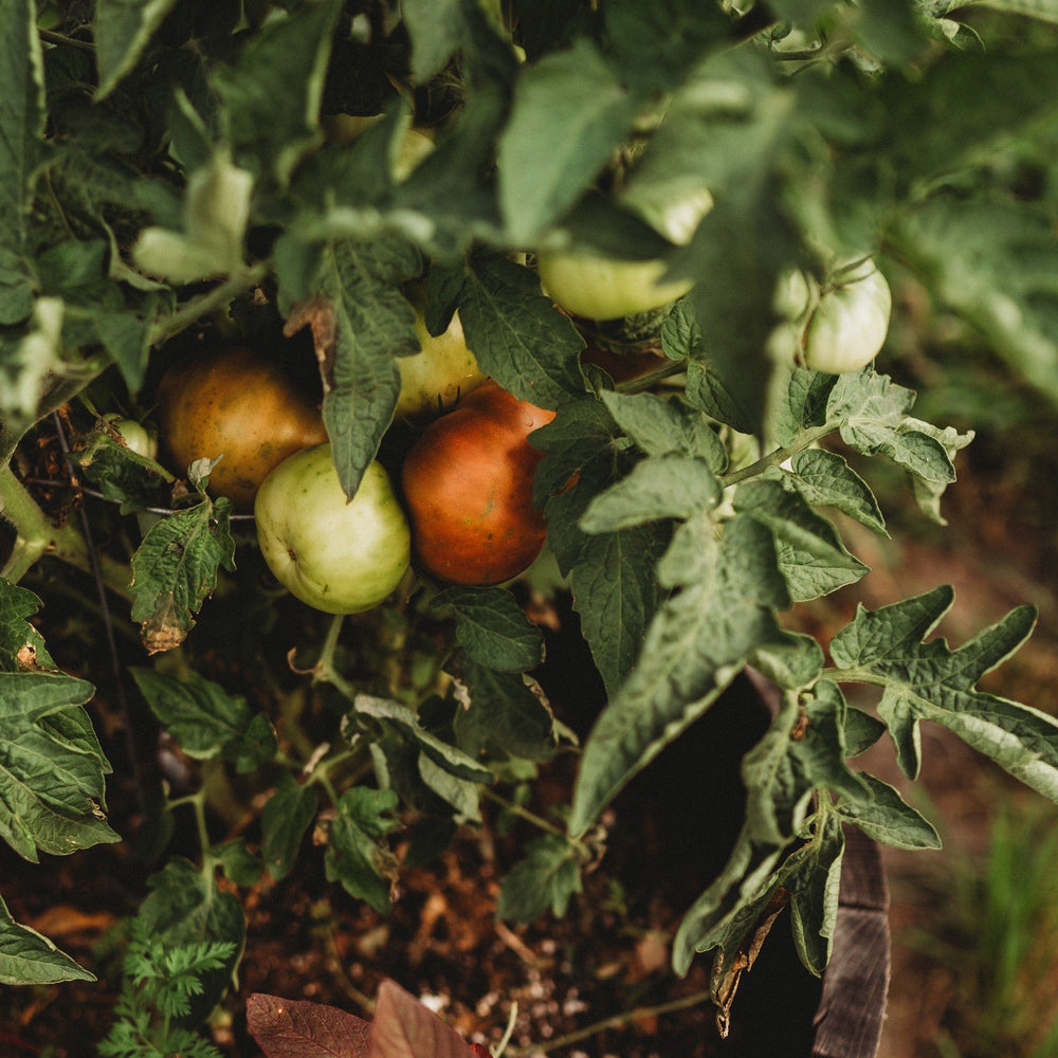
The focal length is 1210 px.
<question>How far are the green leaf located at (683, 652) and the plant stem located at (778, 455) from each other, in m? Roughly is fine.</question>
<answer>I'd say 0.13 metres.</answer>
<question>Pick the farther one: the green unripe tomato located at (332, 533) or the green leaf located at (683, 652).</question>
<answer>I'd go with the green unripe tomato.</answer>
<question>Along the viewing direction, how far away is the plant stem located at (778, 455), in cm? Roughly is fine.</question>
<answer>Its depth is about 46 centimetres.</answer>
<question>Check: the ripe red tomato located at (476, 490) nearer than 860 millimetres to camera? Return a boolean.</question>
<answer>True</answer>
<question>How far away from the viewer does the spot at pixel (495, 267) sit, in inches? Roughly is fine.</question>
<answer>It's roughly 17 inches from the lens.</answer>
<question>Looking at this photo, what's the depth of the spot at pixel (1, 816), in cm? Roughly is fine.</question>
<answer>Its depth is about 43 centimetres.</answer>
